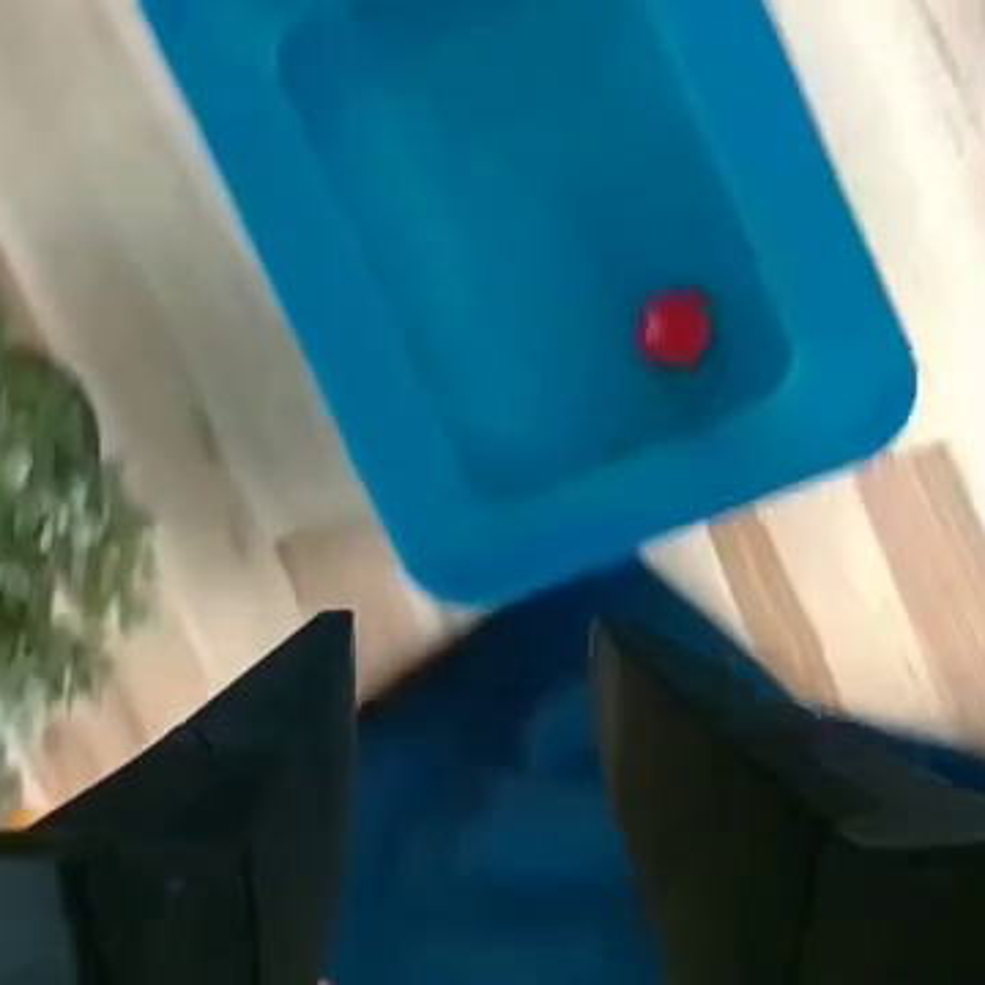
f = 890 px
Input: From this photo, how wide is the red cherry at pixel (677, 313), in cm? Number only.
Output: 2.0
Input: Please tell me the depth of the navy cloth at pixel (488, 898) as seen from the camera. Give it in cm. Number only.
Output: 30.2
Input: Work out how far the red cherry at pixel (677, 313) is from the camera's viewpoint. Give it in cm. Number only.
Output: 25.2
